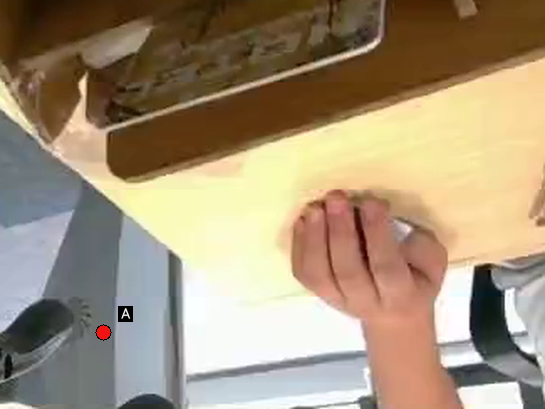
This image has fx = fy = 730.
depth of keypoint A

134cm

